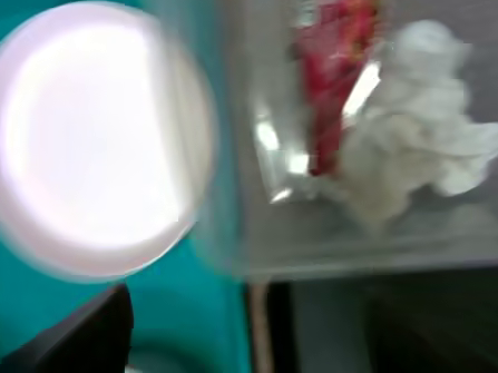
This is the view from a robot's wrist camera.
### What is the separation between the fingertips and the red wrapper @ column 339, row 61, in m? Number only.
0.128

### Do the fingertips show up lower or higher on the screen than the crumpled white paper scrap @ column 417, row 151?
lower

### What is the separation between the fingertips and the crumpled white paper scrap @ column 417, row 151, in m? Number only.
0.122

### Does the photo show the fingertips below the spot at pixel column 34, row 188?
yes

